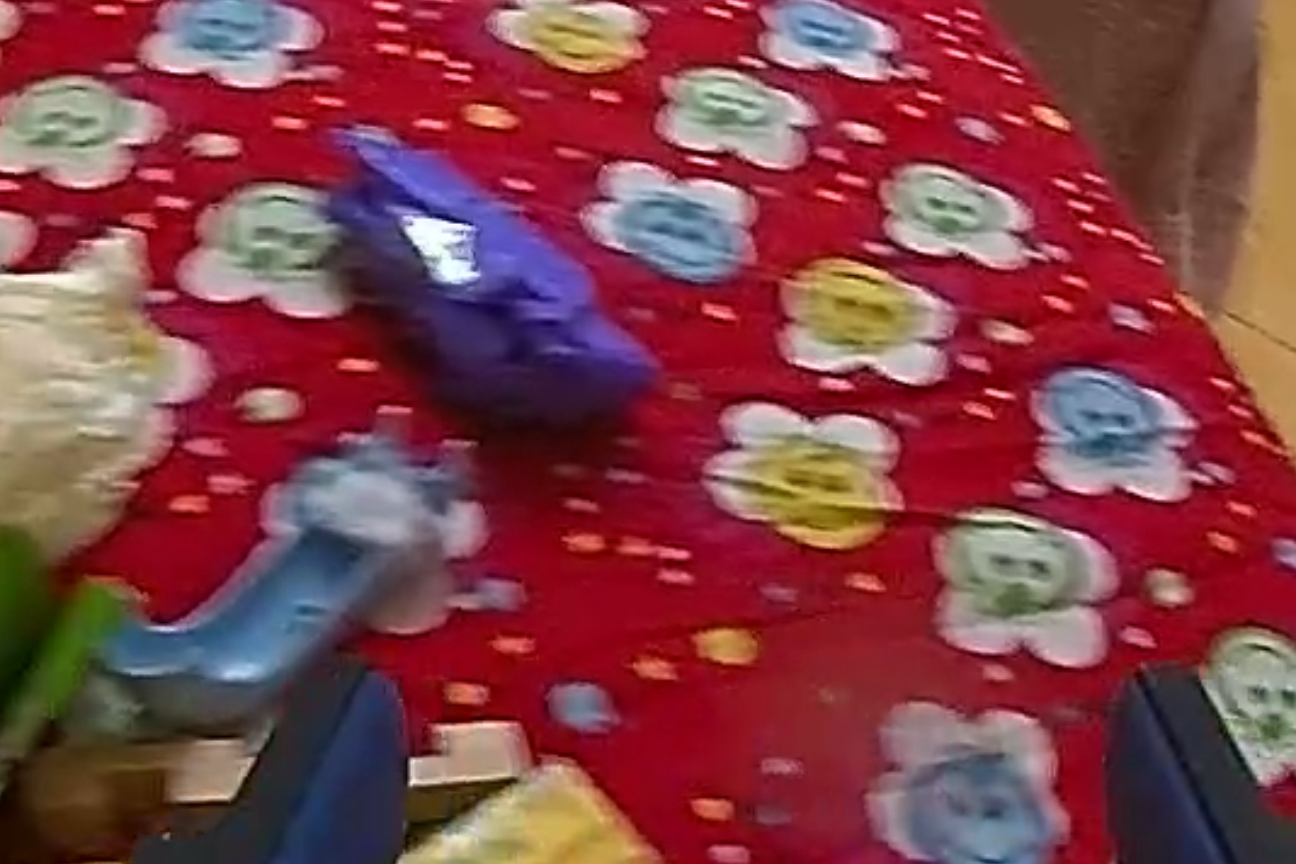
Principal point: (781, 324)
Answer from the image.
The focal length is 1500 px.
xyz of the crumpled white wad relative to the camera, in inches, axes x right, y down, z forward.
=> (-4.3, 0.4, 8.0)
Where is the crushed purple wrapper located with respect to the camera? Answer as x, y, z in inches, with axes x right, y down, z forward.
=> (-2.1, 0.1, 10.6)
